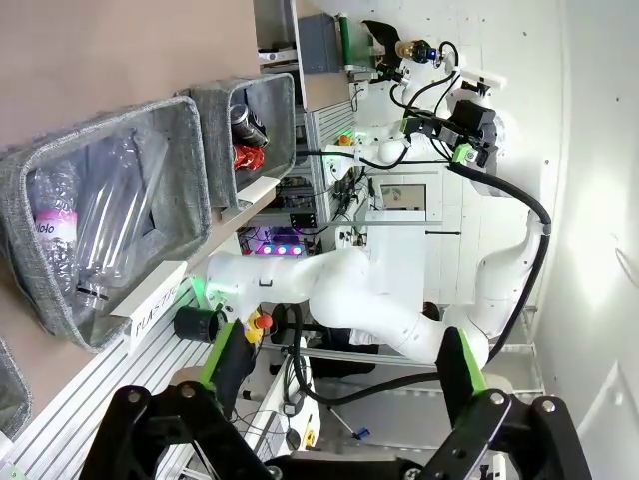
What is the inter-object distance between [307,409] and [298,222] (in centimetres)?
107.3

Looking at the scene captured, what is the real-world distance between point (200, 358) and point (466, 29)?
3.124 meters

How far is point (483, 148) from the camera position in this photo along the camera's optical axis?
53.2 centimetres

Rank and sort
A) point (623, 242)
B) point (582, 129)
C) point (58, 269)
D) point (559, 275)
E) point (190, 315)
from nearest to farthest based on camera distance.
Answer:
point (58, 269) < point (190, 315) < point (623, 242) < point (582, 129) < point (559, 275)

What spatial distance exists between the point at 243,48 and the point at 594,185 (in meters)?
2.641

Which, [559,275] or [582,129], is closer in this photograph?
[582,129]

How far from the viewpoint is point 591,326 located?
84.63 inches

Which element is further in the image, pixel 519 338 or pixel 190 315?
pixel 519 338

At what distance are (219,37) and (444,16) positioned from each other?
2.749m

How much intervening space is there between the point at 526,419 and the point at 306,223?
77.10 inches

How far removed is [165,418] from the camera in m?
0.087

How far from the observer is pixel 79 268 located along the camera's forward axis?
384 mm

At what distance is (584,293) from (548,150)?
1.281 m

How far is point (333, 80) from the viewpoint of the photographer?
2031 mm

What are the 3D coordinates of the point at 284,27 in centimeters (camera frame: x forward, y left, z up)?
(249.5, 27.9, 171.6)

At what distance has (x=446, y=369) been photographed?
4.99 inches

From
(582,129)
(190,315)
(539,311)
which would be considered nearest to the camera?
(190,315)

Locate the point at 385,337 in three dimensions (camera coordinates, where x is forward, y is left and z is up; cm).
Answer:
(75.0, -14.2, -19.7)

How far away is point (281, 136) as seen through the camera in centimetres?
82.0

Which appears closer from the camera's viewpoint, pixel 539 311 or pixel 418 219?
pixel 418 219

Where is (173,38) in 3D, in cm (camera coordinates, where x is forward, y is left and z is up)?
(52.0, 25.3, 35.7)

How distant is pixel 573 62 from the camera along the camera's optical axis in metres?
2.185

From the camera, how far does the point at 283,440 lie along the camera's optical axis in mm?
1070
